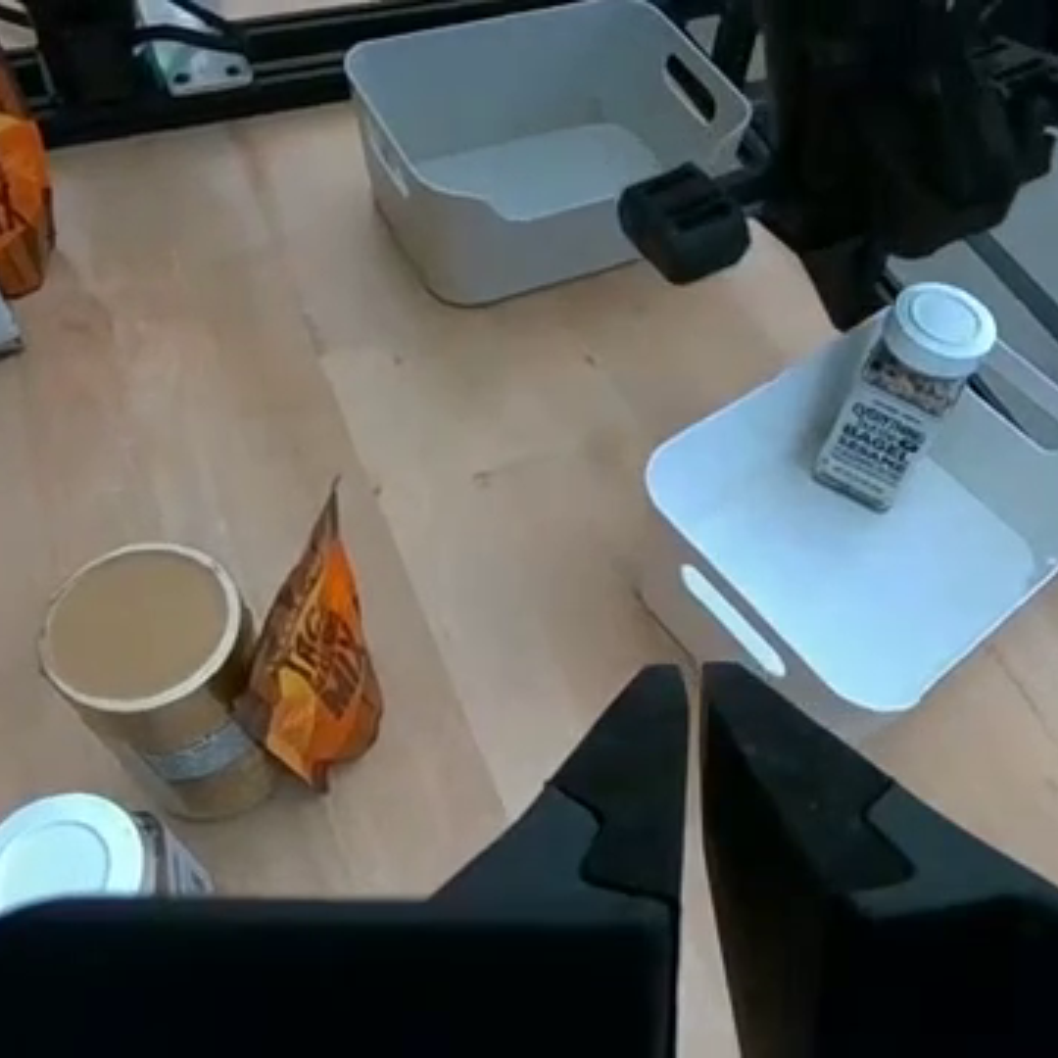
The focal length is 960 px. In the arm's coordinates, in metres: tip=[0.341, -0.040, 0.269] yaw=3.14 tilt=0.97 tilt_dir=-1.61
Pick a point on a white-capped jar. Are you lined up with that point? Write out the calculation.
White-capped jar: pixel (933, 342)
Where the gripper would land if lowered vertically: (588, 1031)
Offset right in the picture ≈ 0.135 m
Offset up in the picture ≈ 0.241 m
Picture right, in the arm's axes = (cos(yaw), sin(yaw)) = (cos(3.14), sin(3.14)) = (-1.000, 0.002)
Picture up, in the arm's axes = (-sin(yaw), cos(yaw)) = (-0.002, -1.000)
Move = offset right × picture right + offset up × picture up = 0.135 × (-1.000, 0.002) + 0.241 × (-0.002, -1.000) = (-0.135, -0.241) m
Target = tip + move = (0.341, -0.040) + (-0.135, -0.241) = (0.206, -0.281) m
Length of the move = √((-0.135)² + (-0.241)²) = 0.276 m
Lined up (within 0.02 m)? 0.276 ≥ 0.02, so no
